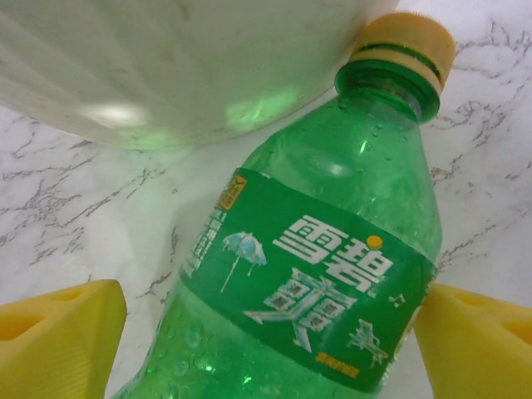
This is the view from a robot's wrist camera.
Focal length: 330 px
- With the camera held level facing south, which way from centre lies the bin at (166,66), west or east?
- east
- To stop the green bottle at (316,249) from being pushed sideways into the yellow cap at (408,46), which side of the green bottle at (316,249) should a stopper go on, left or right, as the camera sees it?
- right
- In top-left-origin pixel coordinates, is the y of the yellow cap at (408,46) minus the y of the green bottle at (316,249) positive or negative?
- negative
